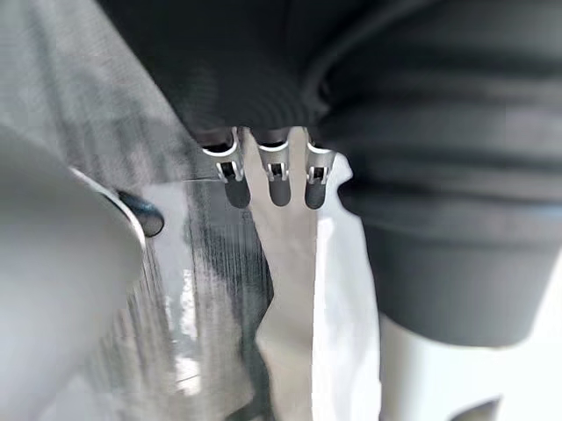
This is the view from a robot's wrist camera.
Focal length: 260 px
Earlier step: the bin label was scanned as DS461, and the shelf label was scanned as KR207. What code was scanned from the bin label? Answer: DS461
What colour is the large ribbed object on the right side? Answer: Black or dark grey
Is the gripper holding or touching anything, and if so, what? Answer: Possibly a pale, sheet-like material below its tips
Tell me the distance between the spot at column 126, row 144 and the spot at column 254, row 302. Answer in inches. A rough figure will do. Number only. Answer: 16
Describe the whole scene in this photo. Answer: Three dark-tipped fingers with metallic joints reach down from a black body at the top, above a pale strip of material. On the left are a streaky grey surface and a blurry, smooth grey object, and on the right is a large, dark, ribbed rounded shape. The lower right is bright and mostly white.
Please give distance of the spot at column 110, row 173 from the dark grey striped floor near column 212, row 264. Answer in inches. A rough figure will do. Number only. Answer: 10
